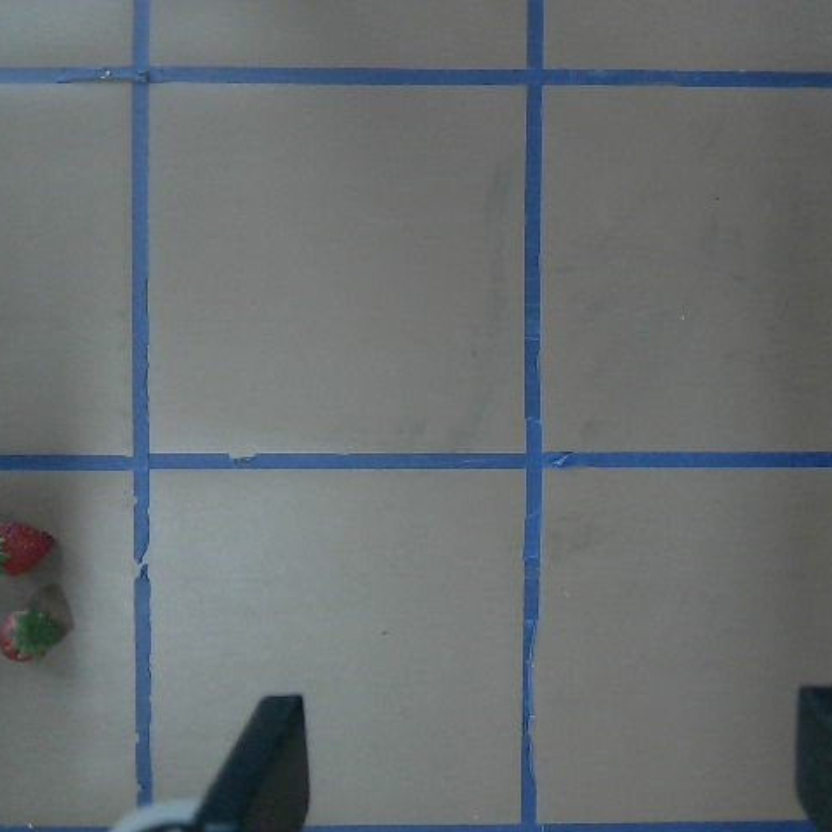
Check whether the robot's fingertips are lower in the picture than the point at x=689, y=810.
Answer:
No.
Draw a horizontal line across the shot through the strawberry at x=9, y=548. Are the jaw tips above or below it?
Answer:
In the shot, the jaw tips are below the strawberry at x=9, y=548.
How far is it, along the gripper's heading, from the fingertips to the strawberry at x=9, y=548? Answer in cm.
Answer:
Projected onto the approach axis, the distance from the fingertips to the strawberry at x=9, y=548 comes to 30.9cm.
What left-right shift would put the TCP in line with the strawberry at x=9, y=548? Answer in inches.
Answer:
The lateral move that lines the hand up with the strawberry at x=9, y=548 is 11.7in to the left.
